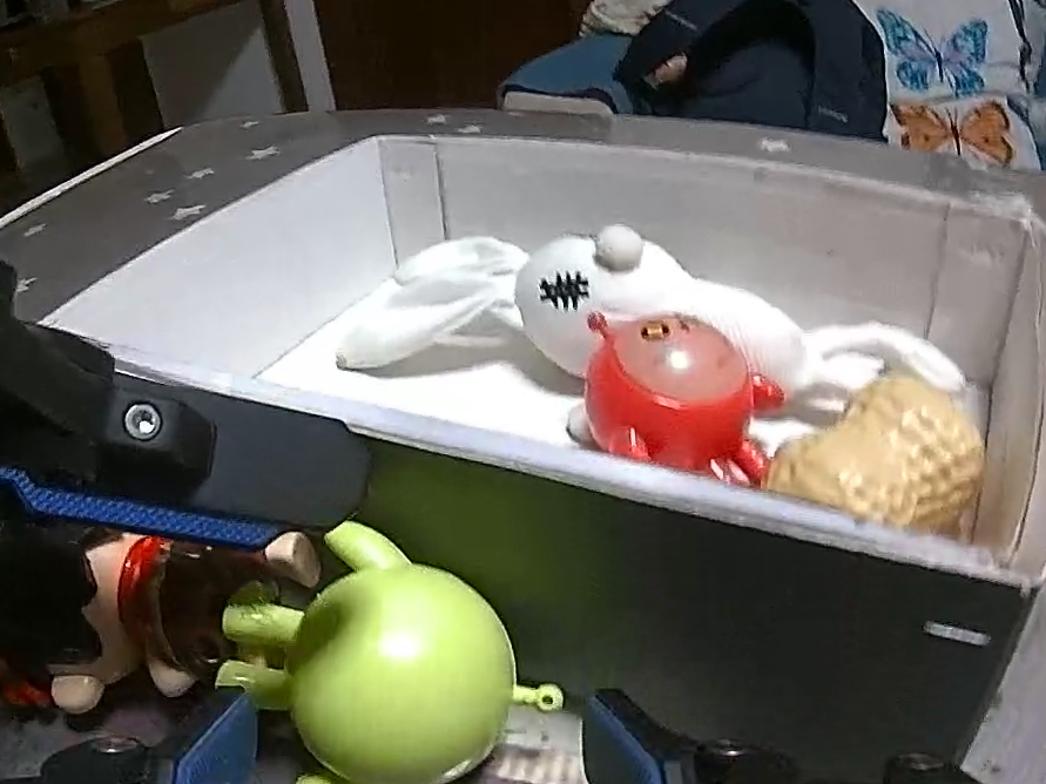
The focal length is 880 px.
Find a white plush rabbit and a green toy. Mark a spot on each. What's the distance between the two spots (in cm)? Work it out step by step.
White plush rabbit: pixel (607, 294), depth ≈ 27.2 cm
Green toy: pixel (402, 681), depth ≈ 16.4 cm
Offset in the image plane ≈ 11.9 cm
Depth offset = 27.2 − 16.4 = 10.8 cm
Total distance = √(offset in the image plane² + depth offset²) = √(11.9² + 10.8²) = 16.1 cm
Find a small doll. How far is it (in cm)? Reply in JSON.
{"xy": [79, 610], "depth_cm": 20.5}
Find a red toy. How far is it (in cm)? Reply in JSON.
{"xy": [666, 387], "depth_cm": 22.2}
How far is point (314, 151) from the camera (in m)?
0.624
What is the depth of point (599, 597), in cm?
17.4
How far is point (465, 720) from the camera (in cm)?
16.7
